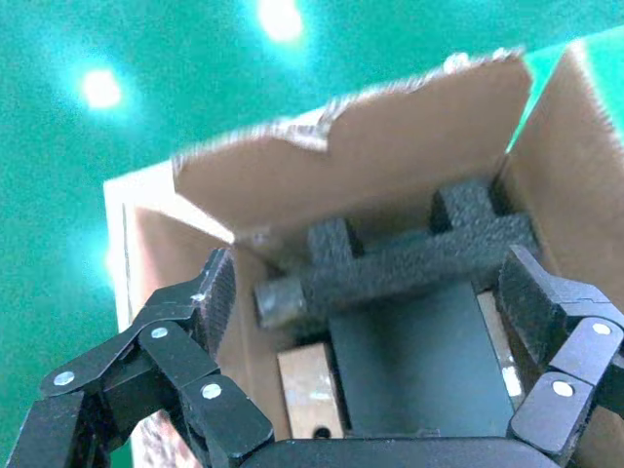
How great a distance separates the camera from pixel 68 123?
1.715 feet

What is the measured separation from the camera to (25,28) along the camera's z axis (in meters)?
0.563

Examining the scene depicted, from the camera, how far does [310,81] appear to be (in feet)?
1.514

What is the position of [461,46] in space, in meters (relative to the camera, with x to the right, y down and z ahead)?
(0.155, -0.194, 0.429)

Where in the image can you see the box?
(308, 389)

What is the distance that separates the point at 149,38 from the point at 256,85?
155mm

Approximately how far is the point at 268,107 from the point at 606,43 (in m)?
0.346

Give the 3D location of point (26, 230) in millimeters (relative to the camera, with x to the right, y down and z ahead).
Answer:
(-327, -4, 507)

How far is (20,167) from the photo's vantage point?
52.6 cm

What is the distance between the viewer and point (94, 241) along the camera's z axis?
486mm

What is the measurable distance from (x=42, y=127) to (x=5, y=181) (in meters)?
0.078

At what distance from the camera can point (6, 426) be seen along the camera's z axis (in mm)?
466

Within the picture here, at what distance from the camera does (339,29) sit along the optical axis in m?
0.465

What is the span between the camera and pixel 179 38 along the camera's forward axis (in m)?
0.509

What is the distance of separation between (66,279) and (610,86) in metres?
0.597
